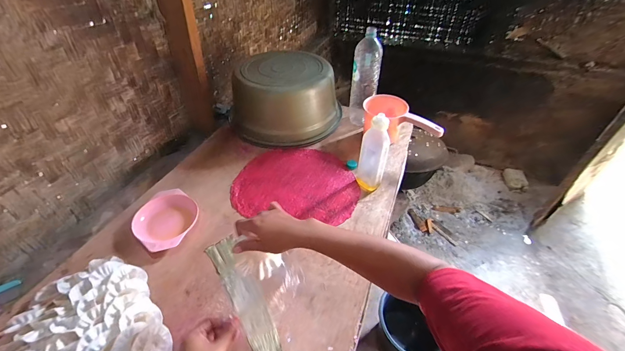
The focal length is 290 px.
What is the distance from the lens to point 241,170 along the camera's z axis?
879mm

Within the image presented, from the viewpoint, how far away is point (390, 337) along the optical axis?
1165mm

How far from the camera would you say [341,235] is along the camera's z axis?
46.5cm

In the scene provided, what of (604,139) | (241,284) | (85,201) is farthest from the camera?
(604,139)

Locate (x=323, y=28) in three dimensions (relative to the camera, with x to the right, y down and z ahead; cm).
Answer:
(7.6, -104.9, 203.3)

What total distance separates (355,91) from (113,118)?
0.758 m

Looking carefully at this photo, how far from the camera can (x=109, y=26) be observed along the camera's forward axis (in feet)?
2.481

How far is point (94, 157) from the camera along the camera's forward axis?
82.6cm

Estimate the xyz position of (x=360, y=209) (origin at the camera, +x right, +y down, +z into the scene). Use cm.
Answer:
(12.9, 9.0, 75.8)

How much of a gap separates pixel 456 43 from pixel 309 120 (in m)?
1.452

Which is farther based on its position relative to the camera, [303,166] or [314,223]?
[303,166]

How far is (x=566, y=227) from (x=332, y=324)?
2.174 m

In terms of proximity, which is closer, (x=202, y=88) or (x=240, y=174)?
(x=240, y=174)

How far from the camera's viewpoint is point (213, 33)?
1090mm

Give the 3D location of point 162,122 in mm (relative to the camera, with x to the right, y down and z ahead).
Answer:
(-528, -188, 1009)

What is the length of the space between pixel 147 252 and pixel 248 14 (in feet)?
3.480

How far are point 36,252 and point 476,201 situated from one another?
7.580 ft

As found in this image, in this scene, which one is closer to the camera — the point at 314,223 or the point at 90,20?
the point at 314,223

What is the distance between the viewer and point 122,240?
2.257ft

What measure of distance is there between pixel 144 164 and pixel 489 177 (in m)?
2.271

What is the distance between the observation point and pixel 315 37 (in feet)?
6.655

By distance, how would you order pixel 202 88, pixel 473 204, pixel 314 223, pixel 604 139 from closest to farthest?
pixel 314 223, pixel 202 88, pixel 604 139, pixel 473 204

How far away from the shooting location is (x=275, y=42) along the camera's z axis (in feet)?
5.108
